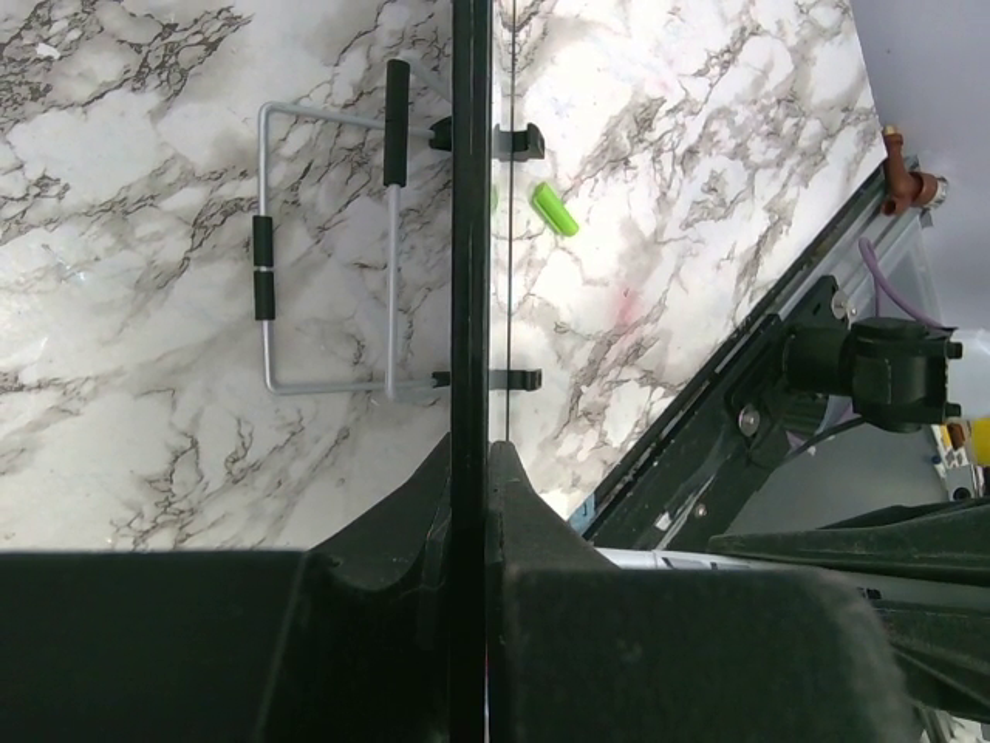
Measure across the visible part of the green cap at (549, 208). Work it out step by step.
Actual size ≈ 4.3 cm
Opposite edges: (533, 187), (571, 236)
Apparent size = √((571 - 533)² + (236 - 187)²) = 62 px
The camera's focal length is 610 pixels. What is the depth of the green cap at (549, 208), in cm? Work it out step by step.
Distance = focal length × actual size / apparent size = 610 × 4.3 / 62 = 42.3 cm
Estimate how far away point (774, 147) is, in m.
0.555
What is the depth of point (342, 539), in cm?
8.4
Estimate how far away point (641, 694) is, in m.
0.030
